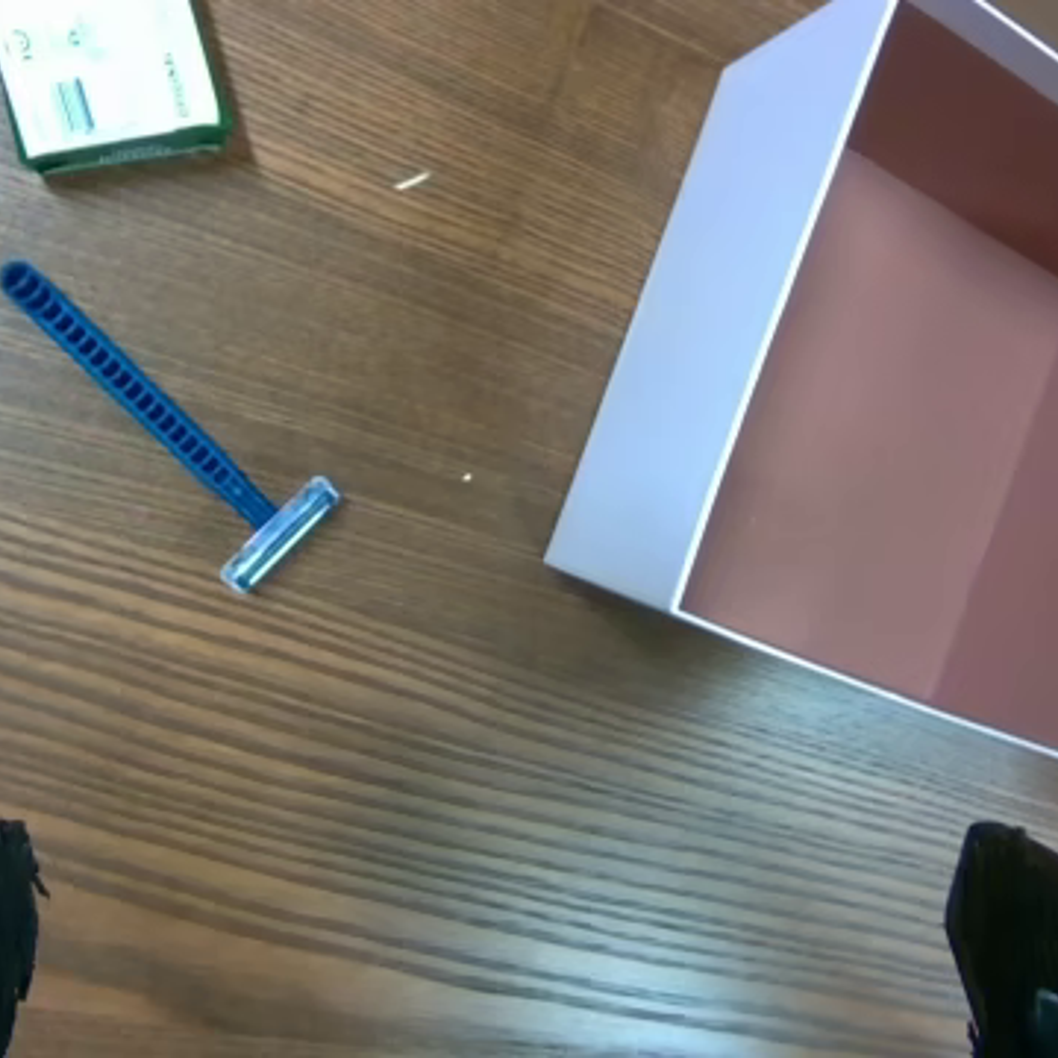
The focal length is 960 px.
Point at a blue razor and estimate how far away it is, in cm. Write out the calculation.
Location: (283, 524)
Edges: (9, 263), (292, 546)
Apparent size = sqrt((292 - 9)^2 + (546 - 263)^2) = 400 px
True size: about 11.4 cm
Depth = focal length * true size / apparent size = 960 * 11.4 / 400 = 27.4 cm
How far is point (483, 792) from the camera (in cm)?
33.9
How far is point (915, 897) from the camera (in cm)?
40.7
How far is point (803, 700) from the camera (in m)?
0.377
